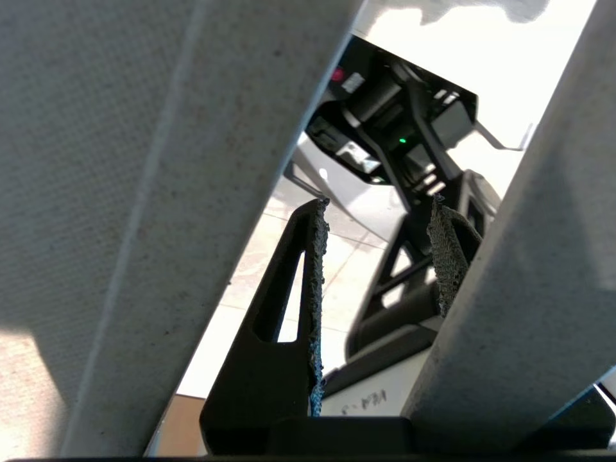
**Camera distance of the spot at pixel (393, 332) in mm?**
452

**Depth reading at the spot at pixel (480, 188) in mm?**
615

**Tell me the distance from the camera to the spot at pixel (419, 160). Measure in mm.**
763

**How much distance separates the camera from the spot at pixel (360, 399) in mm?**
377

